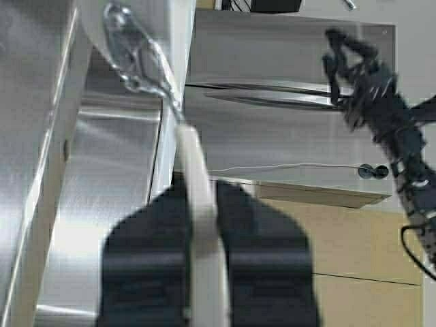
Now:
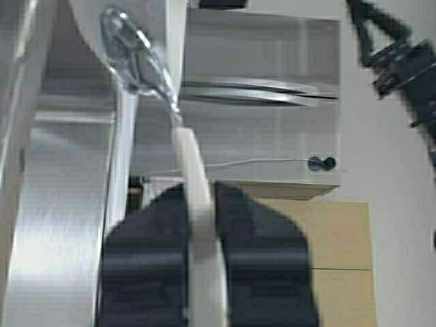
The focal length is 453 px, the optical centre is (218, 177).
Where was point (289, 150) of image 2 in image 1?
[341, 156]
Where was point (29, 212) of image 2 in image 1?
[78, 200]
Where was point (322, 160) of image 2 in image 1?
[373, 168]
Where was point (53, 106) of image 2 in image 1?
[105, 102]
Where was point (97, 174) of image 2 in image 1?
[142, 168]
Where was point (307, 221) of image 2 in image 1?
[356, 230]
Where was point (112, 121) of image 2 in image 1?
[158, 119]
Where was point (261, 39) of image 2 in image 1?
[320, 43]
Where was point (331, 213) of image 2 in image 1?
[381, 224]
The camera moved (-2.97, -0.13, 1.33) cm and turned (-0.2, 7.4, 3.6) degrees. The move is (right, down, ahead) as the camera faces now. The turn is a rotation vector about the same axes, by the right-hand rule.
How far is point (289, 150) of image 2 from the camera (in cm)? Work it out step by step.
Match in image 1: (341, 156)
Lens distortion: small
With the camera's turn undone = (341, 156) rotated by (0.2, -7.4, -3.6) degrees = (278, 149)
Shift in x = 278 - 289 = -11 px
Pixels from centre = 278 - 218 = 60 px
Depth = (focal length * move right - pixels from centre * move ahead) / shift = (453 * (-2.97) - 60 * 1.33) / (-11) = (-1345.41 - 79.8) / (-11) = -1425.21 / (-11) = 129.6 cm
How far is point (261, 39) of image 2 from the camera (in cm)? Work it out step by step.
Match in image 1: (320, 43)
Lens distortion: small
With the camera's turn undone = (320, 43) rotated by (0.2, -7.4, -3.6) degrees = (252, 40)
Shift in x = 252 - 261 = -9 px, too small to triangulate
Depth ~ 140.6 cm
